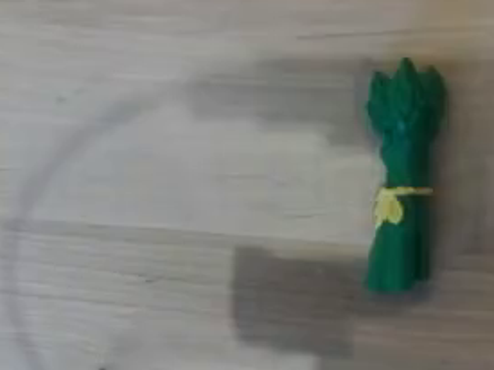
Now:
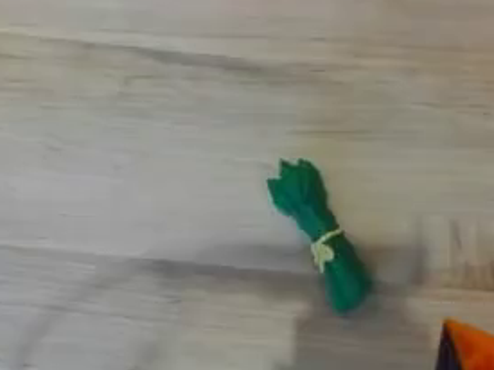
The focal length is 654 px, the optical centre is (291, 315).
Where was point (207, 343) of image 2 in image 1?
[194, 334]
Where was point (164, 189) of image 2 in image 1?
[123, 128]
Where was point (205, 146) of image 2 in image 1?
[175, 63]
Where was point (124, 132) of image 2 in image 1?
[62, 47]
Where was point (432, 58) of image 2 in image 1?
out of view
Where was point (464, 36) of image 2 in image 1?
out of view
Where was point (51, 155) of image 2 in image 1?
out of view
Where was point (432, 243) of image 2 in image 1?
out of view
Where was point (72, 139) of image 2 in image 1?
out of view
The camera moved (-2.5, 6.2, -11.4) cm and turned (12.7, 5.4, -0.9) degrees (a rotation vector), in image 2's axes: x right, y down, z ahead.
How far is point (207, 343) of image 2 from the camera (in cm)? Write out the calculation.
In image 1: (194, 334)
Lens distortion: small
Corrected for the turn = (194, 334) rotated by (-12.7, -5.4, 0.9) degrees = (124, 482)
Shift in y = 482 - 343 = 139 px
Pixels from centre = 482 - 315 = 167 px
Depth = (focal length · move down - pixels from centre · move ahead) / shift = (654 · 6.2 - 167 · (-11.4)) / 139 = (4054.8 - (-1903.8)) / 139 = 5958.6 / 139 = 42.9 cm
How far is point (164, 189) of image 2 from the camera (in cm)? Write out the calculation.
In image 1: (123, 128)
Lens distortion: small
Corrected for the turn = (123, 128) rotated by (-12.7, -5.4, 0.9) degrees = (65, 272)
Shift in x = 65 - 164 = -99 px
Pixels from centre = 65 - 291 = -226 px
Depth = (focal length · move right - pixels from centre · move ahead) / shift = (654 · (-2.5) - (-226) · (-11.4)) / (-99) = (-1635 - 2576.4) / (-99) = -4211.4 / (-99) = 42.5 cm
